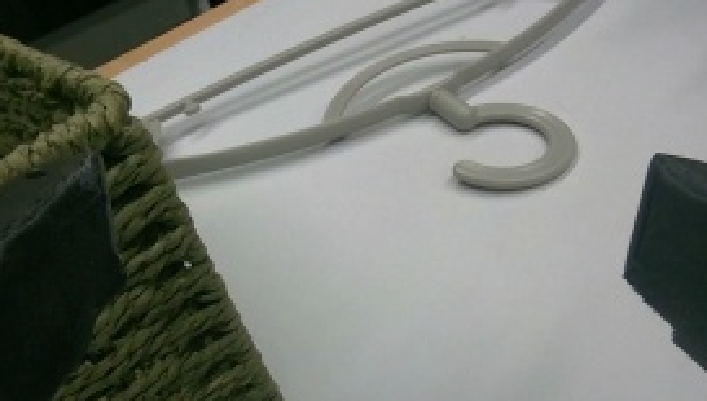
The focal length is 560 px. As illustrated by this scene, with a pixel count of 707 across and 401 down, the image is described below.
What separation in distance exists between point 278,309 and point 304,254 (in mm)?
30

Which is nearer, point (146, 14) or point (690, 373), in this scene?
point (690, 373)

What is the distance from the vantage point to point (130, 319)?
4.80 inches

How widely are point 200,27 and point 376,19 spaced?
0.222 metres

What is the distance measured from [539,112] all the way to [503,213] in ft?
0.234

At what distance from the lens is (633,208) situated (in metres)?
0.222

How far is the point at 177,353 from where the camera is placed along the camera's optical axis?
13.6 cm

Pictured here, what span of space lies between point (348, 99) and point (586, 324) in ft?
0.626

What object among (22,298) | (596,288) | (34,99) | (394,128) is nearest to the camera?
(22,298)

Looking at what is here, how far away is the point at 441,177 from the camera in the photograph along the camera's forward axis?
0.261 metres

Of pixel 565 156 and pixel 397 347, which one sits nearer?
pixel 397 347

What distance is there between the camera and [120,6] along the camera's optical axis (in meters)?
1.695

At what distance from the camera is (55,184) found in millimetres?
73

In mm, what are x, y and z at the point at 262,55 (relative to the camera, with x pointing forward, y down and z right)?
(417, -109, -68)

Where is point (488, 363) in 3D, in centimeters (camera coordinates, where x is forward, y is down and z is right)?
(18.1, 5.2, 4.3)

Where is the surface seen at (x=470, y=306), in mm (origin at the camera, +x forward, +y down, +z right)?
(200, 38, 41)

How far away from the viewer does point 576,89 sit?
0.976 feet

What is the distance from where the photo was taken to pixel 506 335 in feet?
0.617

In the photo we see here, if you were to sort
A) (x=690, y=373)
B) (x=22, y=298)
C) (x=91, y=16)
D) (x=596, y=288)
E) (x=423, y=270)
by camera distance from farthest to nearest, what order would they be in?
(x=91, y=16) → (x=423, y=270) → (x=596, y=288) → (x=690, y=373) → (x=22, y=298)

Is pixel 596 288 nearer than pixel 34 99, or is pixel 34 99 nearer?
pixel 34 99

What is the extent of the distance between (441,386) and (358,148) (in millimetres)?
144

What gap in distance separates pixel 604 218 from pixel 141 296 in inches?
6.90

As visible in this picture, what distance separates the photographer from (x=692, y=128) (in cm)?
25.4
